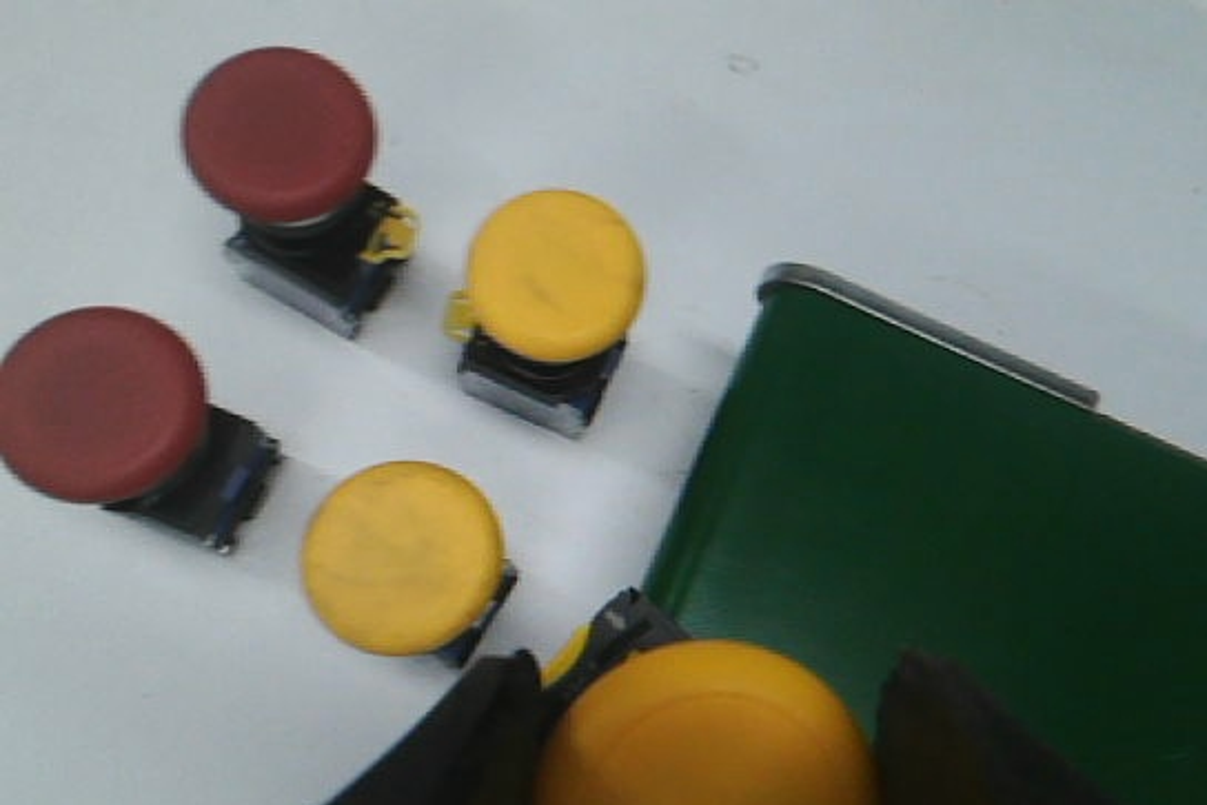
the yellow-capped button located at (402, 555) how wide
3.7 centimeters
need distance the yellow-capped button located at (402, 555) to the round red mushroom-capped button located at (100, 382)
6.5 centimeters
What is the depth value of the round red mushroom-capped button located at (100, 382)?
20.7 centimeters
